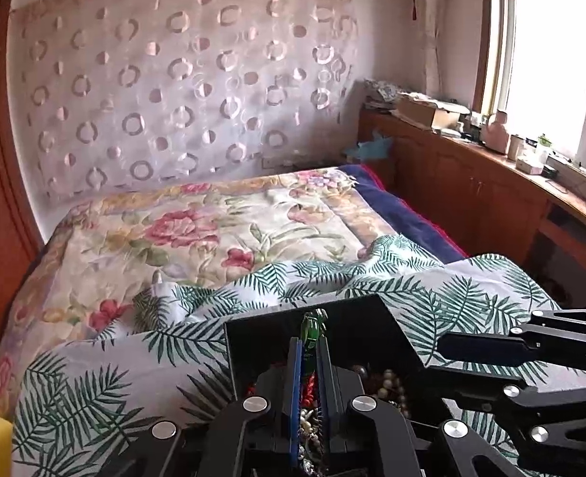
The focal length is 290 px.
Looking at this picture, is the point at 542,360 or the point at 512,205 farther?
the point at 512,205

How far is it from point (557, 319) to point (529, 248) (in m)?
1.262

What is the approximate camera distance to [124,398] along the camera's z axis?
19.7 cm

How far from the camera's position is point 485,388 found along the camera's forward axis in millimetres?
101

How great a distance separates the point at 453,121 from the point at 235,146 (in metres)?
1.403

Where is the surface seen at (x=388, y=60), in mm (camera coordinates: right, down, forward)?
(698, -1390, 1880)

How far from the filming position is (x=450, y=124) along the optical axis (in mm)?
1494

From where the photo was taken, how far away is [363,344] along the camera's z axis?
0.233 metres

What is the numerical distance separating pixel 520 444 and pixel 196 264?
815 millimetres

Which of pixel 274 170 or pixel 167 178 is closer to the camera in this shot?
pixel 167 178

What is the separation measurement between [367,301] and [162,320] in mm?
473

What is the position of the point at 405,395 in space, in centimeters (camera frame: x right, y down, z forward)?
(8.1, 11.2, 17.8)

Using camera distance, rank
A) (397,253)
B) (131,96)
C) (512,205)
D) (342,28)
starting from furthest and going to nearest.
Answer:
(342,28), (131,96), (512,205), (397,253)

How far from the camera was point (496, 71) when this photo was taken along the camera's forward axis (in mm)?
1354

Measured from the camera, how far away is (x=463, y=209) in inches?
53.38

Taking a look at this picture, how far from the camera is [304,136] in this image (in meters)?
2.012

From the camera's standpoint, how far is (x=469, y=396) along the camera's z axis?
0.333 ft

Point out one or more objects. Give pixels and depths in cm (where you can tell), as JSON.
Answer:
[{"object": "pendant", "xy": [315, 328]}, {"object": "box", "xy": [376, 326], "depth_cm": 22.7}]
